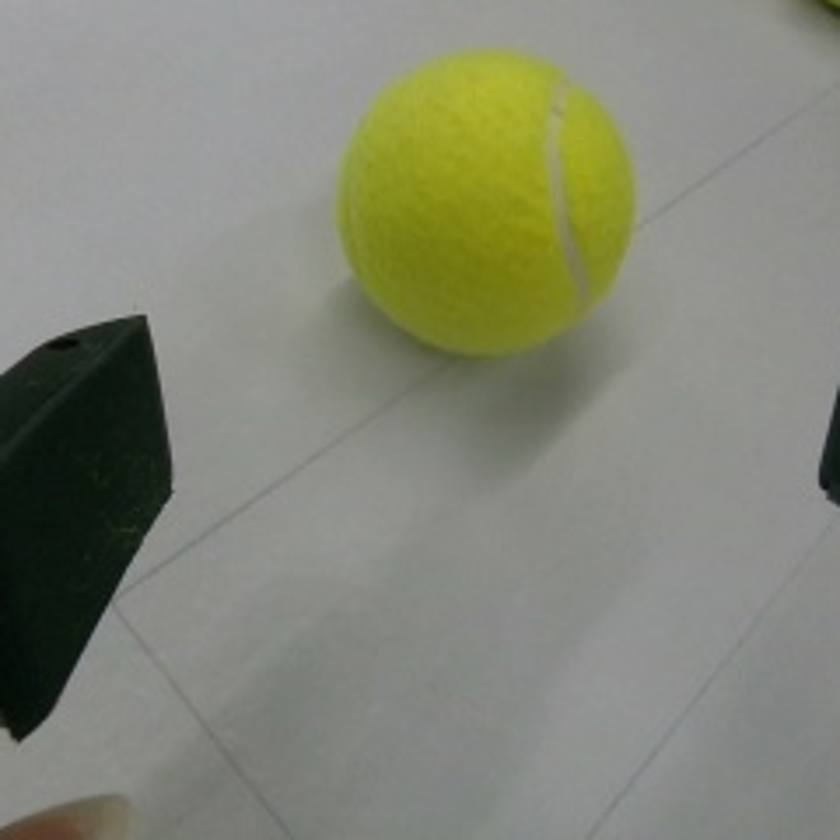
**Question:** check: width of the yellow felt tennis ball @ (488, 173) < 0.03 meters?
**Answer:** no

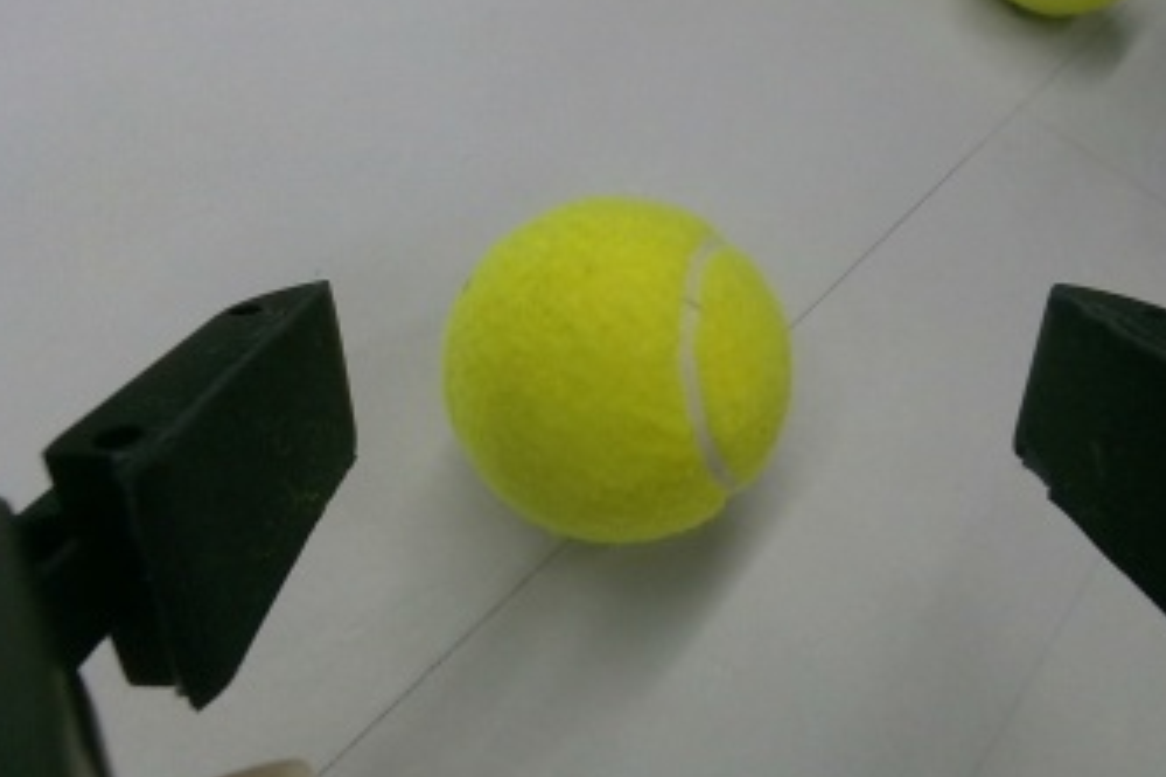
**Question:** check: width of the tennis ball @ (614, 351) < 0.08 meters?
**Answer:** yes

